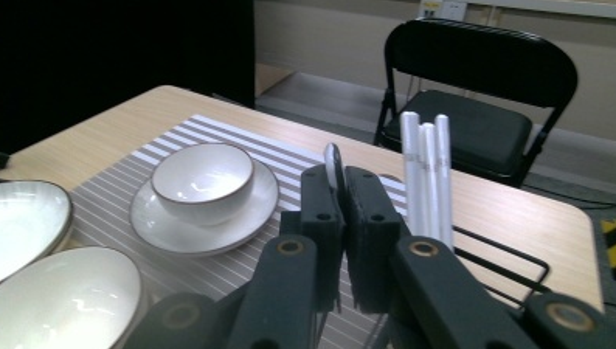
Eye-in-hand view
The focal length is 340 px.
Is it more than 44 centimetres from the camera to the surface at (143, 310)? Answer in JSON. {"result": false}
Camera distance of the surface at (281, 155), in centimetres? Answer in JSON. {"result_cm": 53.8}
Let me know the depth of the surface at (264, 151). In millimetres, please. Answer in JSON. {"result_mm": 548}
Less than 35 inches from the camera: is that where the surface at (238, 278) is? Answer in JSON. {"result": true}
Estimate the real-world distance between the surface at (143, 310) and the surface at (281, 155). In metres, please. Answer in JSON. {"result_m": 0.328}
